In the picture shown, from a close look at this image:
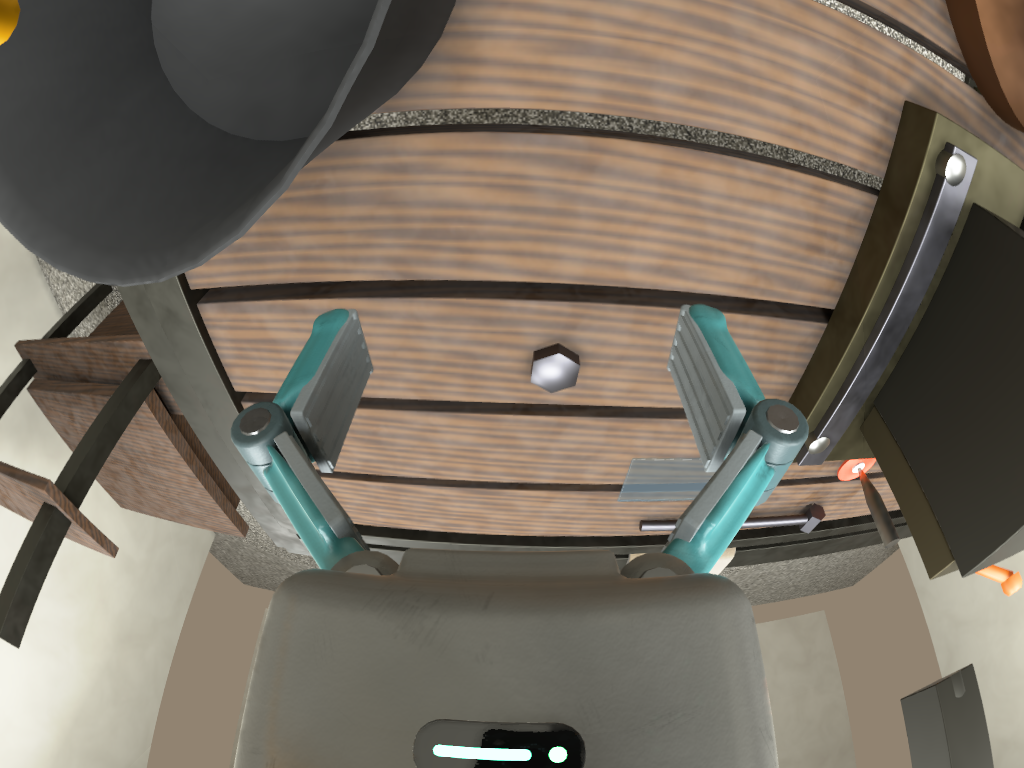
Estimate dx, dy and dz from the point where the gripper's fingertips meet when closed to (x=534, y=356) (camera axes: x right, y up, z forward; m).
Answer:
(0.020, 0.011, 0.294)

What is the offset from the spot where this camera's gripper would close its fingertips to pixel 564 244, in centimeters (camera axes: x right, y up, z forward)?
(4.2, 10.1, 22.3)

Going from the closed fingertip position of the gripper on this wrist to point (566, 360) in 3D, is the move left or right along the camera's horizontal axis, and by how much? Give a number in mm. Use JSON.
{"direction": "right", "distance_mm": 49}

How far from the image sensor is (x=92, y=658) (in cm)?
132.2

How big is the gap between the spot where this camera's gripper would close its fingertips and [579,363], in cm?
30.0

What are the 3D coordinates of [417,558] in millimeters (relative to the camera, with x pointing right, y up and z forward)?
(-14, -26, 62)

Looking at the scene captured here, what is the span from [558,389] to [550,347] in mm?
43

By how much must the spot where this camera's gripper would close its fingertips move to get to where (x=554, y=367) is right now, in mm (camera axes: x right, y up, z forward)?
(38, 1, 285)

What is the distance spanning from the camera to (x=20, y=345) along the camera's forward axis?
87.2 cm

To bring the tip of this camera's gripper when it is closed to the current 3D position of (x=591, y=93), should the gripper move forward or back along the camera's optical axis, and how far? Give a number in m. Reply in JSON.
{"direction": "forward", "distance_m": 0.137}

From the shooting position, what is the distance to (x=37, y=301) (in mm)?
1216

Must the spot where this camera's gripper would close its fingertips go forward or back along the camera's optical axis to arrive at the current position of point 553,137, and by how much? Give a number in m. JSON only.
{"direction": "forward", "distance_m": 0.162}

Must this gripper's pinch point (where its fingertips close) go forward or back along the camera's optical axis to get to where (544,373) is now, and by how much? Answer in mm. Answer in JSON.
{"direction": "forward", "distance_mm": 291}

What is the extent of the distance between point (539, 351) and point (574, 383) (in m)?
0.047

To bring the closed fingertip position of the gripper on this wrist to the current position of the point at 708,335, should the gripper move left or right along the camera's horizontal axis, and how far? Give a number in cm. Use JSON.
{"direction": "right", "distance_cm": 5.1}

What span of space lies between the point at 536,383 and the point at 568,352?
44 mm

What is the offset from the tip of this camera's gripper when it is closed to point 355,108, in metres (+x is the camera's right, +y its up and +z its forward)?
(-0.069, 0.104, 0.025)

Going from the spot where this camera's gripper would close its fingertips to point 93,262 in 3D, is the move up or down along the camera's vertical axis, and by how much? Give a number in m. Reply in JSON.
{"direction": "up", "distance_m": 0.049}

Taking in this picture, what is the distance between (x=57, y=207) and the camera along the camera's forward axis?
15.1 centimetres

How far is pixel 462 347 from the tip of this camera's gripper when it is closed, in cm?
30.5
